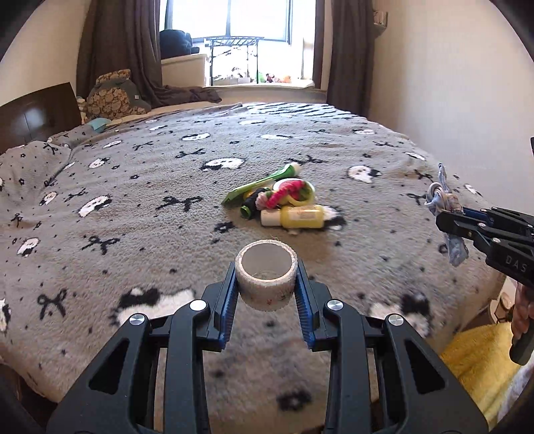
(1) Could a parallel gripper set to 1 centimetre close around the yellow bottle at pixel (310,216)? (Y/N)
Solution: N
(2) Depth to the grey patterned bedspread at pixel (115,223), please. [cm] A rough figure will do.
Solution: around 28 centimetres
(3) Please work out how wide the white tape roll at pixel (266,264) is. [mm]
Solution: around 29 millimetres
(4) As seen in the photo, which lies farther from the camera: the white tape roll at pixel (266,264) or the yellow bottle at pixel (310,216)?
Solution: the yellow bottle
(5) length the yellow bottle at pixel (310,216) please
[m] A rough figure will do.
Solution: around 0.08 metres
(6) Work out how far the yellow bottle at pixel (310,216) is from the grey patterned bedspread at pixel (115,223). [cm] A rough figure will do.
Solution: around 31 centimetres
